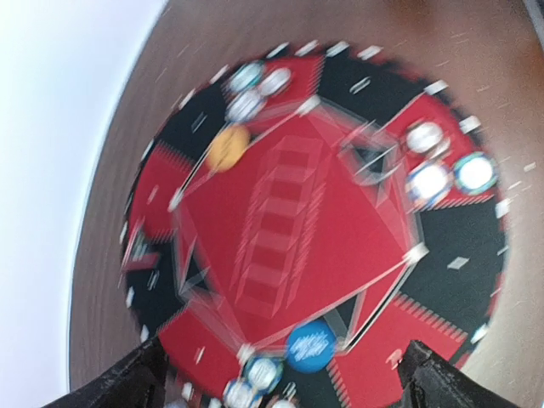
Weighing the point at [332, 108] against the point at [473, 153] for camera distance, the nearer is the point at [473, 153].
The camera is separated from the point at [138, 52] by 47 cm.
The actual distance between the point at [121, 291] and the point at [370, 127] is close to 39 cm.
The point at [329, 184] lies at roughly 29 cm from the camera.
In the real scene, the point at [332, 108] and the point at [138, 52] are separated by 44 cm, point to point.
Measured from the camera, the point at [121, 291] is 36 cm away.
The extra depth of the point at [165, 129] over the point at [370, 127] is 10 cm.
